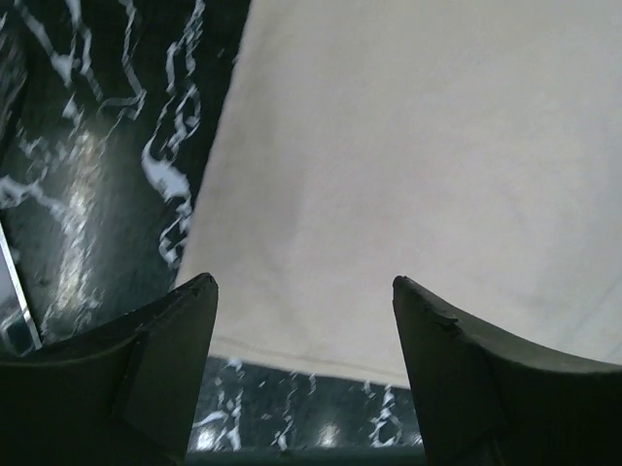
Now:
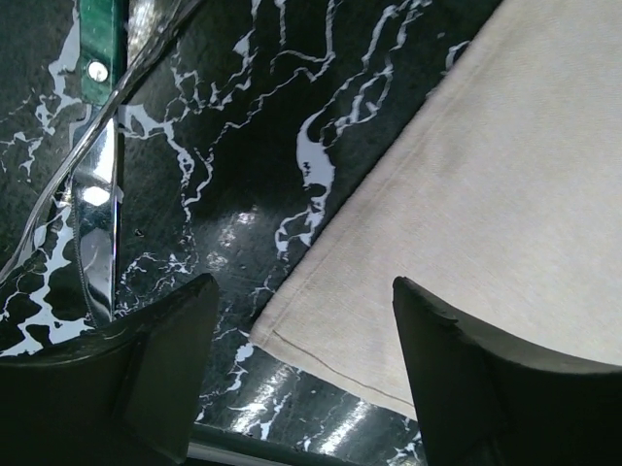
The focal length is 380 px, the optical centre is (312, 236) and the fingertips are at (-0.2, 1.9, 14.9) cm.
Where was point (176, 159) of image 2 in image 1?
[50, 213]
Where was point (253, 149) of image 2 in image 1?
[111, 183]
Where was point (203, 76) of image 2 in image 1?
[49, 139]
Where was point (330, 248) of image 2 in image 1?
[201, 234]
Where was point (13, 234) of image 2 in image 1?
out of view
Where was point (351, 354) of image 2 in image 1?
[264, 328]
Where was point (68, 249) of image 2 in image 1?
out of view
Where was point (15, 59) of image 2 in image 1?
out of view
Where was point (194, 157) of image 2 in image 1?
[67, 205]
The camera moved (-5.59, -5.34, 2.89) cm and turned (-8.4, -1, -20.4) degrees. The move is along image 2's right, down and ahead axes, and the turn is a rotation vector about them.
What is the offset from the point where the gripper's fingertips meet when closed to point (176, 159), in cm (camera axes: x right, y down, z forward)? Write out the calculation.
Match in image 1: (50, 213)
Lens distortion: small
With the camera's turn undone = (50, 213) rotated by (8.4, 1, 20.4) degrees = (85, 66)
Parallax in y = 66 - 159 = -93 px
Pixels from centre = 66 - 236 = -170 px
Depth = (focal length * move down - pixels from centre * move ahead) / parallax = (380 * (-5.34) - (-170) * 2.89) / (-93) = (-2029.2 - (-491.3)) / (-93) = -1537.9 / (-93) = 16.5 cm
Right of the camera = (x - centre x) * depth / focal length = (176 - 312) * 16.5 / 380 = -5.9 cm
Down from the camera = (y - centre y) * depth / focal length = (159 - 236) * 16.5 / 380 = -3.3 cm
Offset = (right, down, depth) - fingertips = (-5.9, -3.3, 16.5) - (-0.2, 1.9, 14.9) = (-5.7, -5.2, 1.6) cm
Would closing now pinch that exact spot? no
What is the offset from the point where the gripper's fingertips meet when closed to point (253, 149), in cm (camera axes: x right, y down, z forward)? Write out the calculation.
Match in image 1: (111, 183)
Lens distortion: small
With the camera's turn undone = (111, 183) rotated by (8.4, 1, 20.4) degrees = (153, 57)
Parallax in x = 153 - 253 = -100 px
Pixels from centre = 153 - 312 = -159 px
Depth = (focal length * move right - pixels from centre * move ahead) / parallax = (380 * (-5.59) - (-159) * 2.89) / (-100) = (-2124.2 - (-459.51)) / (-100) = -1664.69 / (-100) = 16.6 cm
Right of the camera = (x - centre x) * depth / focal length = (253 - 312) * 16.6 / 380 = -2.6 cm
Down from the camera = (y - centre y) * depth / focal length = (149 - 236) * 16.6 / 380 = -3.8 cm
Offset = (right, down, depth) - fingertips = (-2.6, -3.8, 16.6) - (-0.2, 1.9, 14.9) = (-2.4, -5.7, 1.7) cm
Would closing now pinch that exact spot? no
